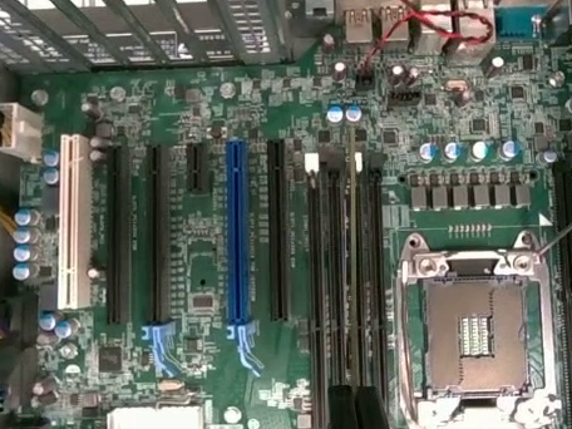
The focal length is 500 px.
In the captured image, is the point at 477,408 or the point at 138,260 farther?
the point at 138,260

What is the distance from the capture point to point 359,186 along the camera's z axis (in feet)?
0.802

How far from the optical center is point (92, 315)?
10.09 inches

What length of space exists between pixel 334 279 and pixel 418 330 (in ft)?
0.160

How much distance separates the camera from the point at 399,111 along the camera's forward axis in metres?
0.252

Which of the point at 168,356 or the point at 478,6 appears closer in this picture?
the point at 478,6

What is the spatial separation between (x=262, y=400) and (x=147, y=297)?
7.7 cm

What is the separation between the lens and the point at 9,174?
26.2 centimetres

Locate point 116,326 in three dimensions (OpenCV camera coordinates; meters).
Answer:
(-0.086, 0.057, 0.255)

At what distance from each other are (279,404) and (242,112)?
150 mm

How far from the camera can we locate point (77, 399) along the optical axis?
0.827 feet

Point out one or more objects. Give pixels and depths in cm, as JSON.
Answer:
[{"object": "processor socket", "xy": [473, 336], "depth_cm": 23.7}, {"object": "motherboard", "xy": [168, 98], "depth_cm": 26.4}]

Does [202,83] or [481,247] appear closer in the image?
[481,247]

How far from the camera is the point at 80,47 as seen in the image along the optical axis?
24.2cm

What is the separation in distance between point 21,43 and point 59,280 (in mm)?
113

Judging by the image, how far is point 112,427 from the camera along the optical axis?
240mm

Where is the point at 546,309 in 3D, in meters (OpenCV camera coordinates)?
(0.129, 0.047, 0.236)

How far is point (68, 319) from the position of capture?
0.256 metres
